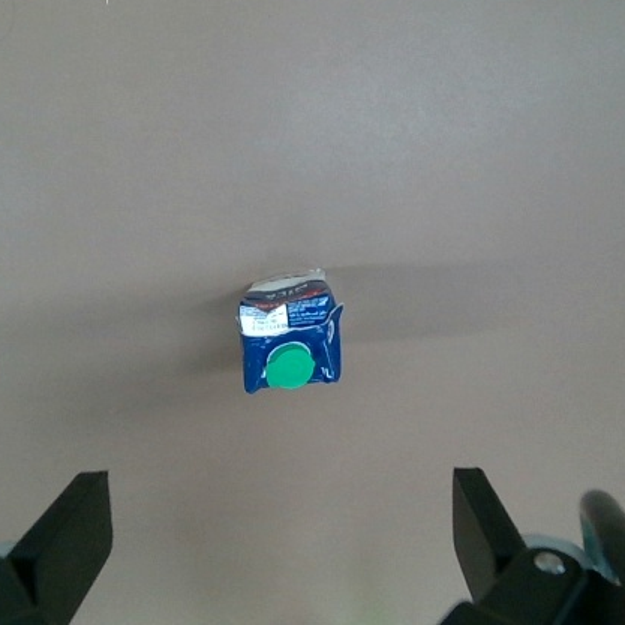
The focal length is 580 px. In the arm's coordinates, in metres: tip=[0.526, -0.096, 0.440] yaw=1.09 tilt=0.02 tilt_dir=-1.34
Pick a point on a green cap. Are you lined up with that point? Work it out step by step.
Green cap: at (288, 367)
Where the gripper would land: (306, 308)
Gap right in the image ≈ -0.013 m
Gap up in the image ≈ -0.040 m
Image right, in the arm's axes = (cos(yaw), sin(yaw)) = (cos(1.09), sin(1.09)) = (0.462, 0.887)
Image up, in the arm's axes = (-sin(yaw), cos(yaw)) = (-0.887, 0.462)
Move = gap right × image right + gap up × image up = -0.013 × (0.462, 0.887) + (-0.040) × (-0.887, 0.462) = (0.029, -0.030) m
Goal = tip + move = (0.526, -0.096) + (0.029, -0.030) = (0.555, -0.126) m
Distance to move = √(0.029² + (-0.030)²) = 0.042 m
Lined up (within 0.02 m)? 0.042 ≥ 0.02, so no
